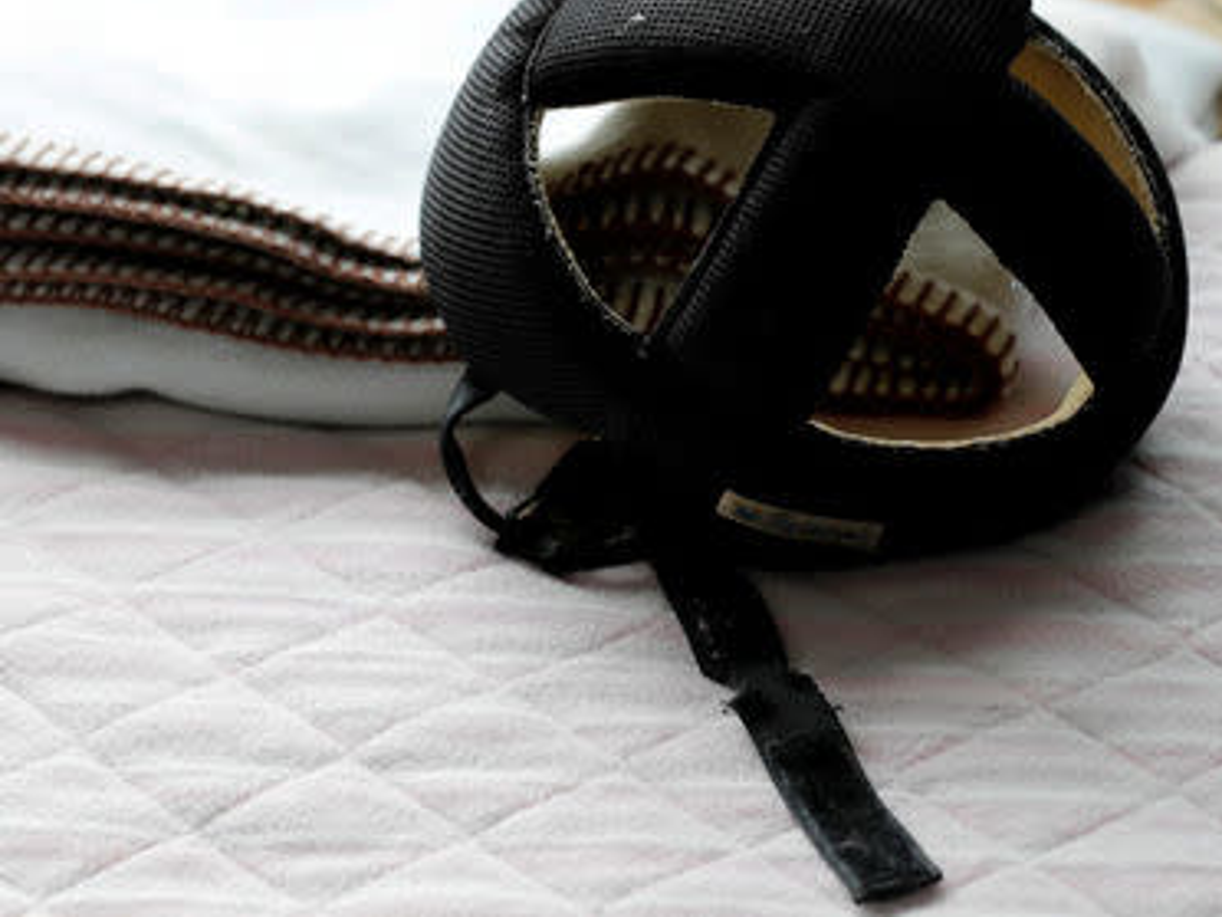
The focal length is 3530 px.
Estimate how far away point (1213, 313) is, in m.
1.078
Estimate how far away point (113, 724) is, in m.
0.926
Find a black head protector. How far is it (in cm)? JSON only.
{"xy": [799, 284], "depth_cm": 92.9}
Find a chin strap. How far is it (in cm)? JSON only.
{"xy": [711, 626], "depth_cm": 96.1}
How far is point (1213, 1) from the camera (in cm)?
136.3
